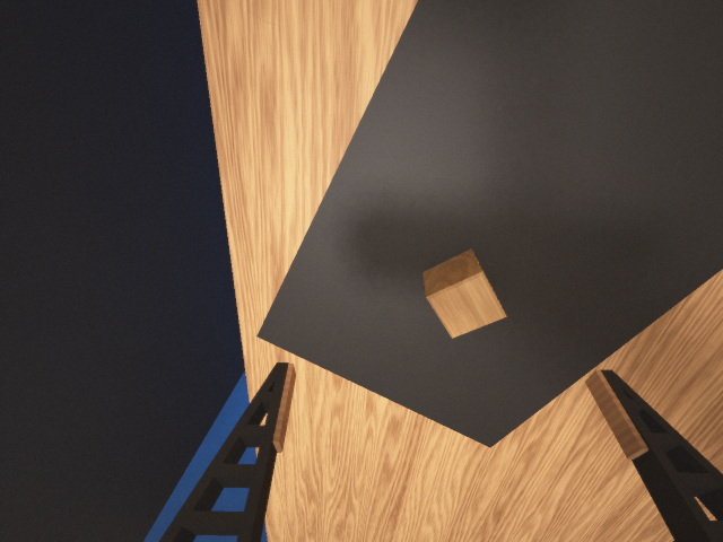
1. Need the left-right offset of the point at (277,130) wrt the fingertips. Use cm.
The sideways correction needed to align the end effector with the point at (277,130) is 8.0 centimeters to the left.
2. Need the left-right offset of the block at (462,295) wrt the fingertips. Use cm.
The sideways correction needed to align the end effector with the block at (462,295) is 2.7 centimeters to the right.
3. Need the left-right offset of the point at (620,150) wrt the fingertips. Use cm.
The sideways correction needed to align the end effector with the point at (620,150) is 10.6 centimeters to the right.
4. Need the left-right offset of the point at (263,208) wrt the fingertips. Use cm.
The sideways correction needed to align the end effector with the point at (263,208) is 9.5 centimeters to the left.
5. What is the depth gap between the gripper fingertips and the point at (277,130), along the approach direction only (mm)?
Projected onto the approach axis, the distance from the fingertips to the point at (277,130) comes to 128 millimeters.
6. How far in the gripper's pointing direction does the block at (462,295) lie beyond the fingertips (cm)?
To be level with the block at (462,295), the gripper must still advance 6.3 centimeters.
